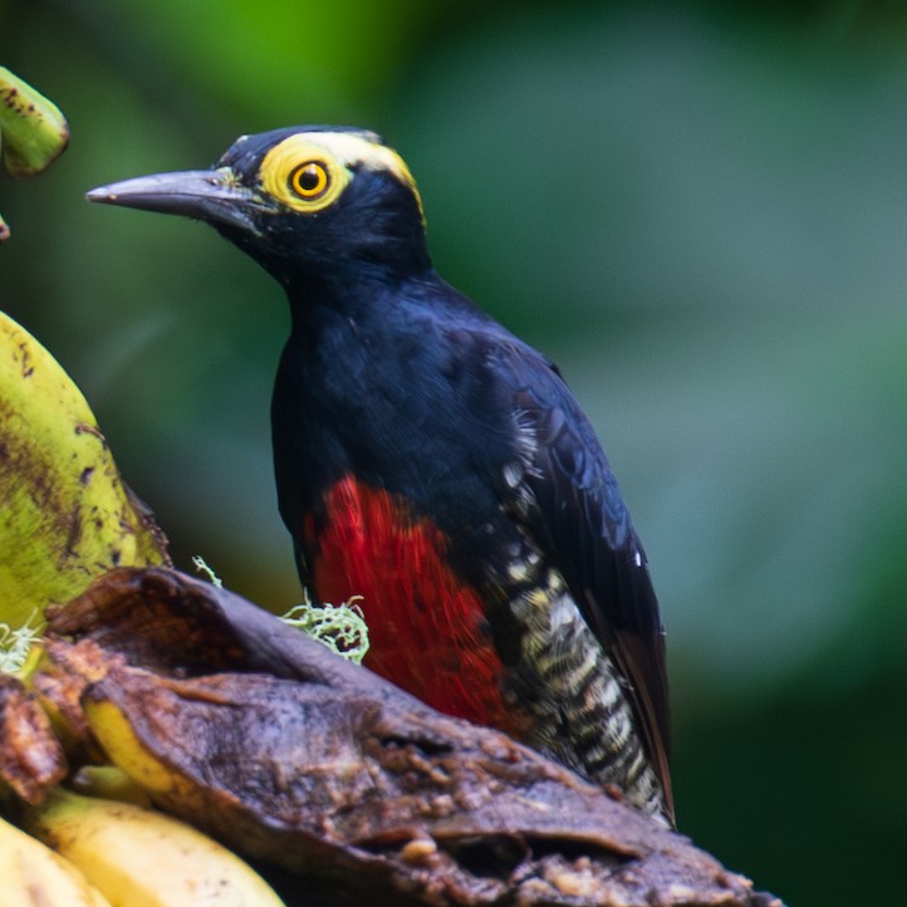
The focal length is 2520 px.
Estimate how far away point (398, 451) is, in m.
0.522
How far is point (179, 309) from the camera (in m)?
0.639
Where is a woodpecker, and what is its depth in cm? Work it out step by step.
Position in the image: (437, 465)
Opposite edges: (244, 140), (655, 815)
Apparent span = sqrt((655 - 244)**2 + (815 - 140)**2) = 790 px
Actual span ~ 16.5 cm
Depth = focal length * actual span / apparent span = 2520 * 16.5 / 790 = 52.6 cm
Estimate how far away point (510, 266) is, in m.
0.641
